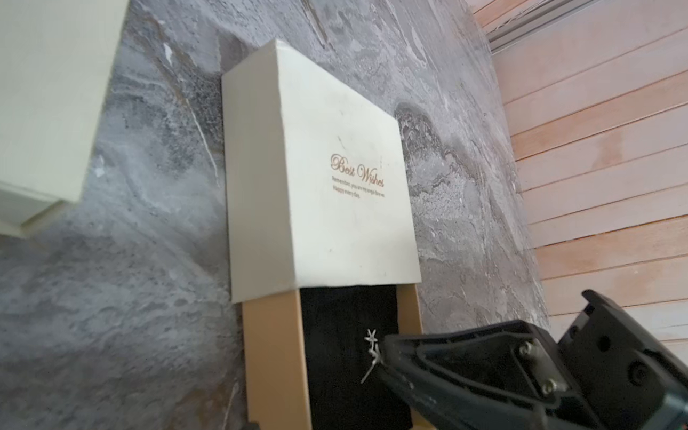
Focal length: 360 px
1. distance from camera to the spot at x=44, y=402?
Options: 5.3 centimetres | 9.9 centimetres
9.9 centimetres
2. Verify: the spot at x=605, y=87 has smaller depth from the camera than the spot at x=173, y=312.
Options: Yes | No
No
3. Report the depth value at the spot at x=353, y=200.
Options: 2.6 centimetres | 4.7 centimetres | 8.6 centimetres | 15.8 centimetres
15.8 centimetres
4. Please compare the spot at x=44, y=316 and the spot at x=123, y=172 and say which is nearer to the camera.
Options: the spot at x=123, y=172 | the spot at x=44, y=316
the spot at x=44, y=316
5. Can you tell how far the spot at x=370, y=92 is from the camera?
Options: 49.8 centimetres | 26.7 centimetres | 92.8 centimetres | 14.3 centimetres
26.7 centimetres
